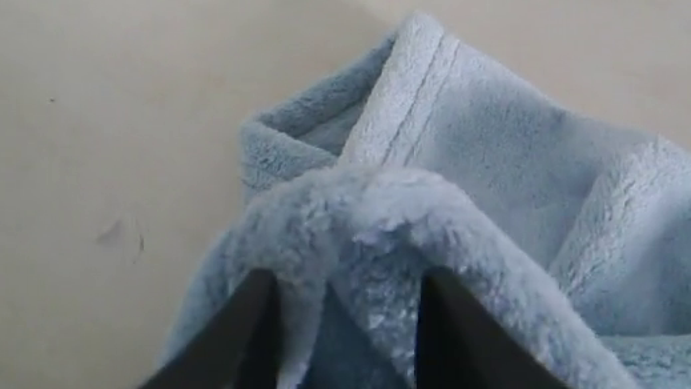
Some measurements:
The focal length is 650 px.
The left/right displacement of the fluffy light-blue terry-cloth towel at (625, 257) relative to the tool tip is 83 millimeters to the right.
The gripper's remaining advance to be level with the fluffy light-blue terry-cloth towel is 72 millimeters.
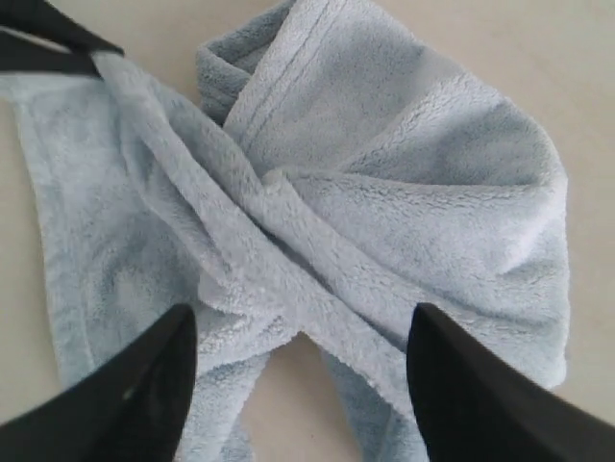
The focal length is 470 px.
The left/right displacement of the towel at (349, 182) relative to the tool tip is 20 millimeters to the right.
The gripper's remaining advance to be level with the towel is 92 millimeters.
